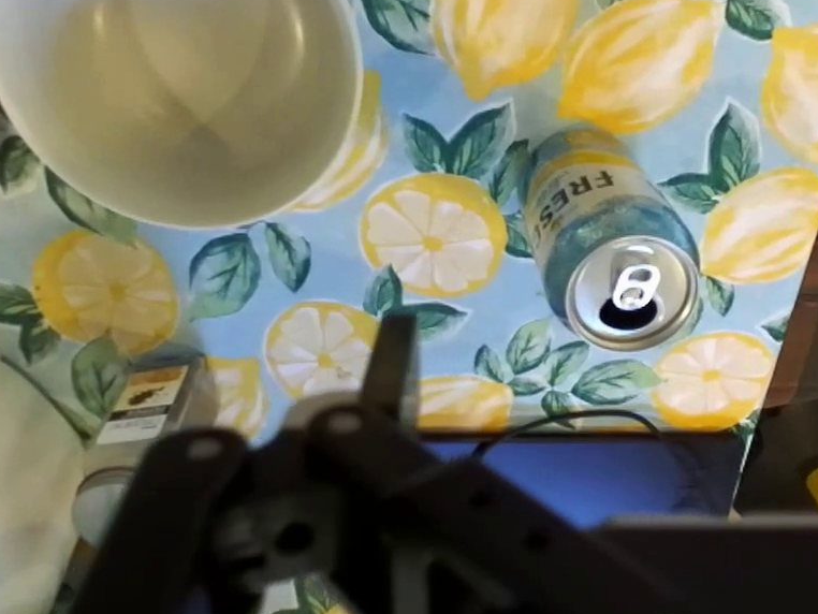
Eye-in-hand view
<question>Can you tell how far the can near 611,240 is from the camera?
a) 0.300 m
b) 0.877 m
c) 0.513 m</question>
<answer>a</answer>
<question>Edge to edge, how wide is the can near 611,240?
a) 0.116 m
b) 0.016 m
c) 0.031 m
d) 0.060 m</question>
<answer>d</answer>
